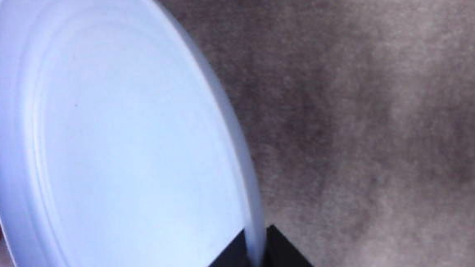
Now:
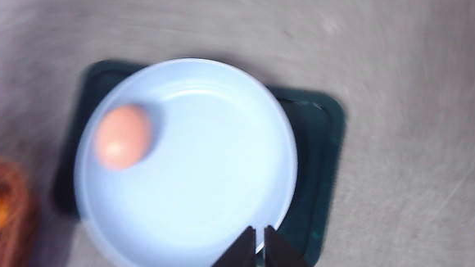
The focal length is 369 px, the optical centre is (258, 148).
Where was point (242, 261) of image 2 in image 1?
on the gripper
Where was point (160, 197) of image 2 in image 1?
out of view
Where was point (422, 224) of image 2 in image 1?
out of view
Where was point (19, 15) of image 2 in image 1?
out of view
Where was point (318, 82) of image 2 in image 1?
out of view
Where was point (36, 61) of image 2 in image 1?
out of view
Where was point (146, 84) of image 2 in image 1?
out of view
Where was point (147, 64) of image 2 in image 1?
out of view
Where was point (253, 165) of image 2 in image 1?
out of view
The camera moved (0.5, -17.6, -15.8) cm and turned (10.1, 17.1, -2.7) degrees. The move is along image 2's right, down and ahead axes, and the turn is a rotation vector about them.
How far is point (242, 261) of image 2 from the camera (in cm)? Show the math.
Match in image 1: it moves with the camera, so can't triangulate
Estimated depth ≈ 9.6 cm
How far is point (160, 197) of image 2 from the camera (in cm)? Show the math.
Match in image 1: out of view, so can't triangulate
Estimated depth ≈ 35.0 cm
